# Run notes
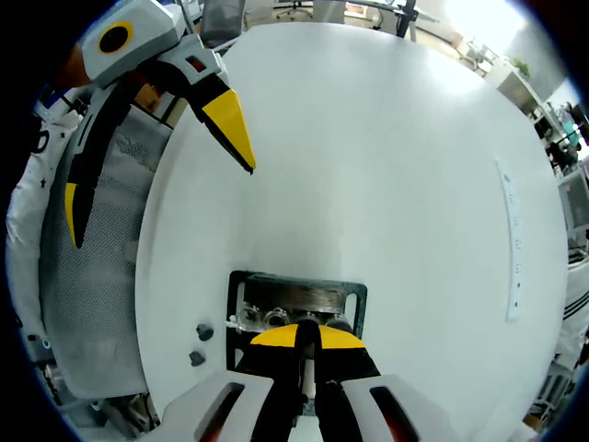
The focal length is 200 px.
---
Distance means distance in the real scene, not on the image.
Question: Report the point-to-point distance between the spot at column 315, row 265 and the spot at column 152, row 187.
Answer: approximately 9.8 inches

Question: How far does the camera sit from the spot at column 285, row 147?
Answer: approximately 8.5 inches

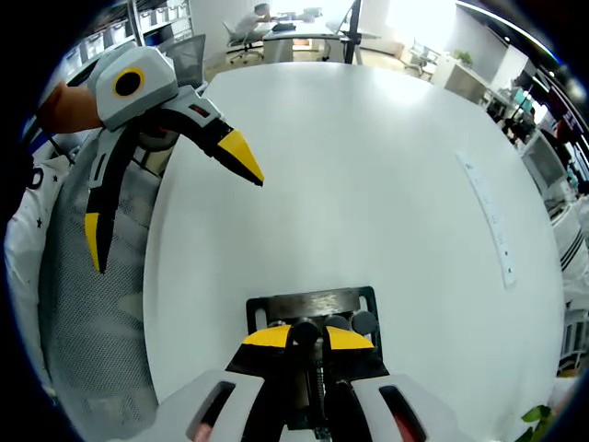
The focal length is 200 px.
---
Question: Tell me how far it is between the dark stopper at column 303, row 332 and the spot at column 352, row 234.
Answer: approximately 5.4 inches

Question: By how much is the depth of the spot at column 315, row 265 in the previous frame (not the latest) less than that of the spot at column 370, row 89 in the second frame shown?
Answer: 7.4 inches

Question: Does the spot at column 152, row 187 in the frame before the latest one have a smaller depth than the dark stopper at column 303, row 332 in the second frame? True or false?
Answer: false

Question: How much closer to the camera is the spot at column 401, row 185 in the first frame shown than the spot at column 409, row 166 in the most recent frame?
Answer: 2.9 inches

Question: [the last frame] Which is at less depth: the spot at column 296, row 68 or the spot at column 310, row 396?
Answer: the spot at column 310, row 396

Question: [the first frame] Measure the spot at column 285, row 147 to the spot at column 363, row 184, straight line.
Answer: approximately 4.0 inches

